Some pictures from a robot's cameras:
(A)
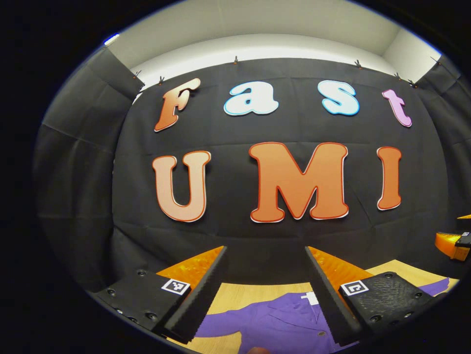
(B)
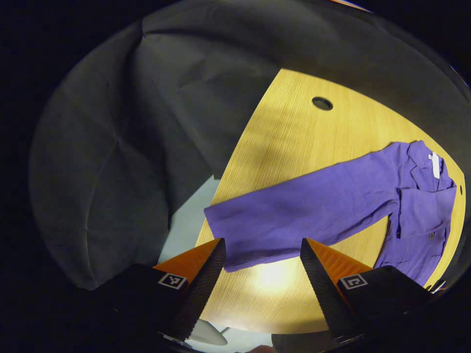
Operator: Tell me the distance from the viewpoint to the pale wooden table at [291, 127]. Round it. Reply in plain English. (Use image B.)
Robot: 28 centimetres from the camera.
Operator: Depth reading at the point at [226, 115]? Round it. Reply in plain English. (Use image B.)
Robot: 57 centimetres or so.
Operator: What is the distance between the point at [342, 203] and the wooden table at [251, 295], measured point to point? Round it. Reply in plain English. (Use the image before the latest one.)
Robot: 61 centimetres
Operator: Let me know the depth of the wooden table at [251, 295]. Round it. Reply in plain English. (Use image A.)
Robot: 52 centimetres or so.
